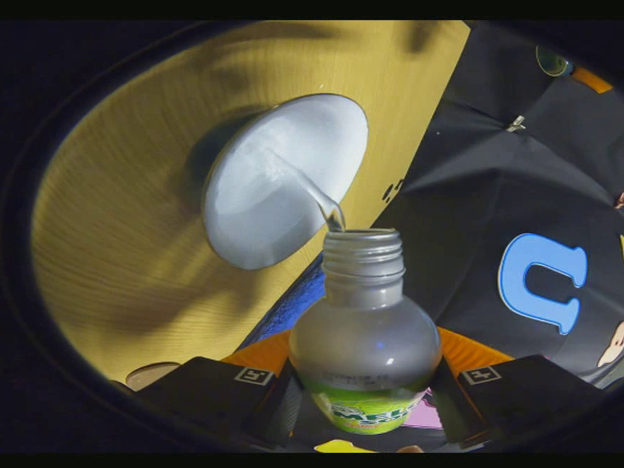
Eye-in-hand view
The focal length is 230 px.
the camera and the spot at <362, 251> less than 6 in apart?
Yes.
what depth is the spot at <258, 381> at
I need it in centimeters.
7.0 cm.
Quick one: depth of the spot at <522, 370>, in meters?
0.046 m.
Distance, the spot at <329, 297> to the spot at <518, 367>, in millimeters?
89 mm.
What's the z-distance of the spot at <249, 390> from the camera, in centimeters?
6.4 cm.
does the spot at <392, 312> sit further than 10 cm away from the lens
No.
